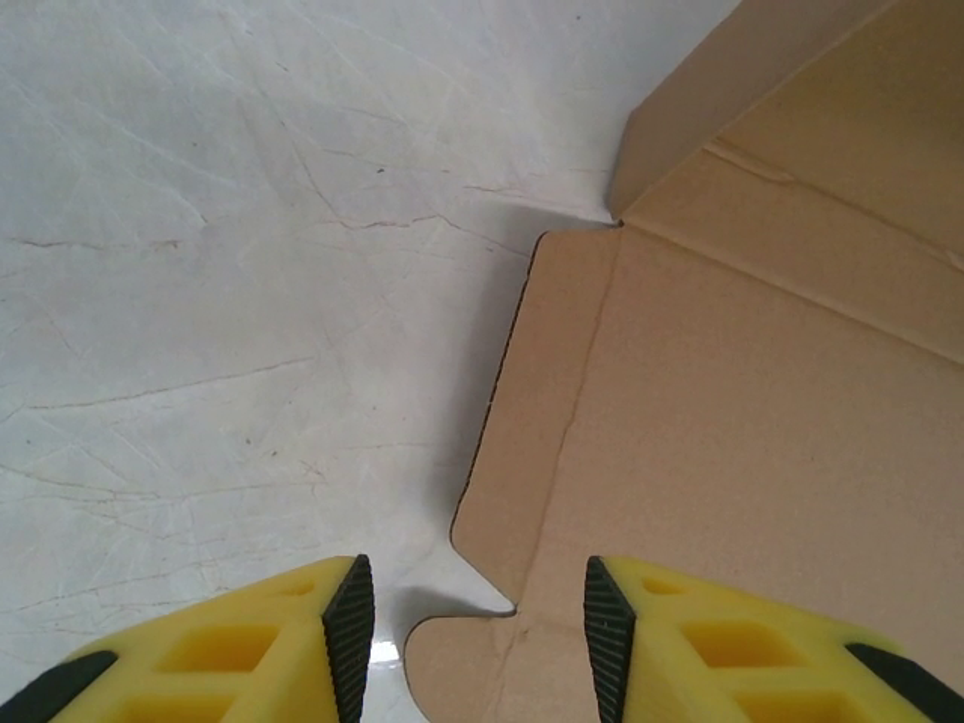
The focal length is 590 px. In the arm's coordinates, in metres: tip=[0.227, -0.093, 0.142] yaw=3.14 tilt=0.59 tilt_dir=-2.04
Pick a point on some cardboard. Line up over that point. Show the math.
Cardboard: pixel (728, 405)
Spot straight below the gripper: (376, 485)
Offset right in the image ≈ 0.150 m
Offset up in the image ≈ 0.027 m
Image right, in the arm's axes = (cos(yaw), sin(yaw)) = (cos(3.14), sin(3.14)) = (-1.000, 0.002)
Image up, in the arm's axes = (-sin(yaw), cos(yaw)) = (-0.002, -1.000)
Move = offset right · image right + offset up · image up = 0.150 · (-1.000, 0.002) + 0.027 · (-0.002, -1.000) = (-0.150, -0.027) m
Goal = tip + move = (0.227, -0.093) + (-0.150, -0.027) = (0.077, -0.120) m
Distance to move = √((-0.150)² + (-0.027)²) = 0.152 m
Already lined up (within 0.02 m)? 0.152 ≥ 0.02, so no
